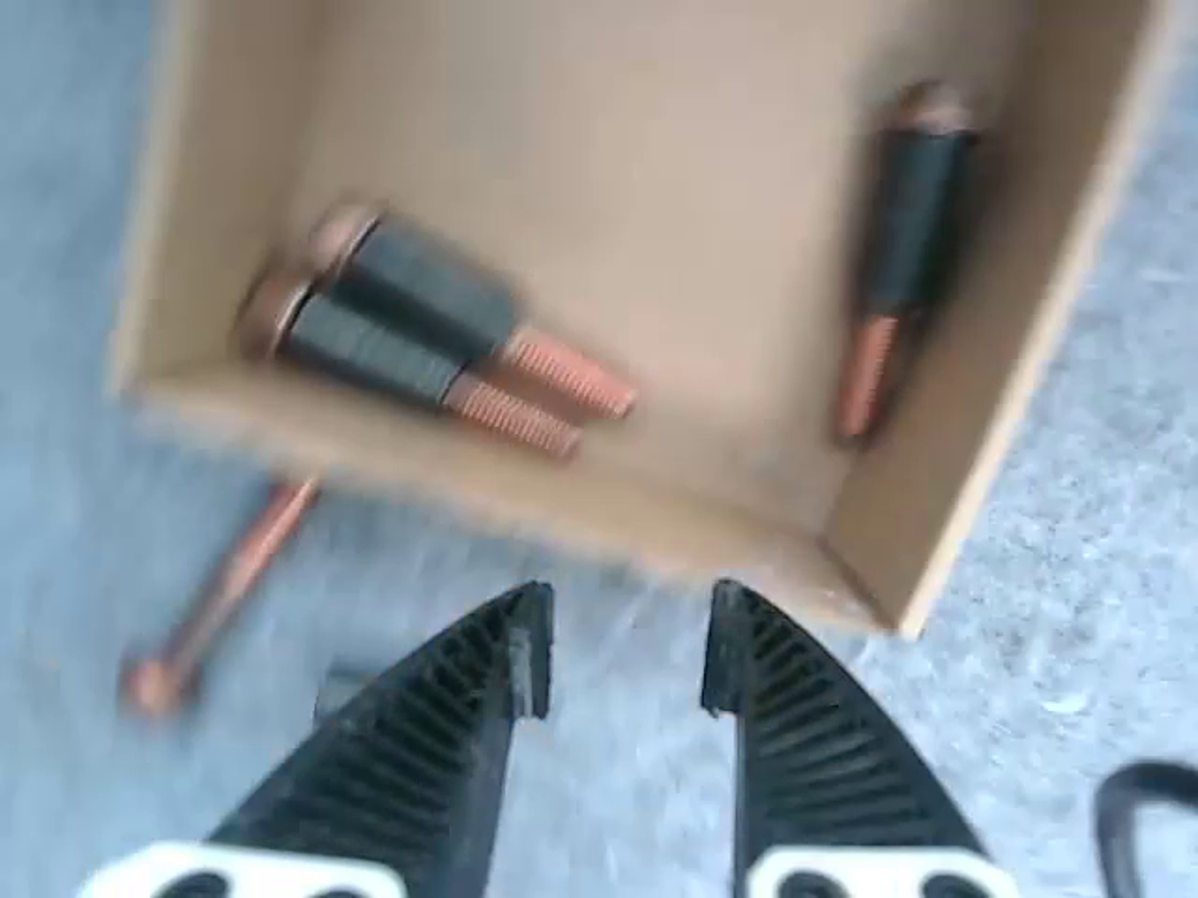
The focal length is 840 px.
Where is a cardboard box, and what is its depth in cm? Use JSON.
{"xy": [650, 159], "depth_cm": 18.5}
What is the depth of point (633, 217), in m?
0.188
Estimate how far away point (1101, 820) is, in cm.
22.8
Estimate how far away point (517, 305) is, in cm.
18.0
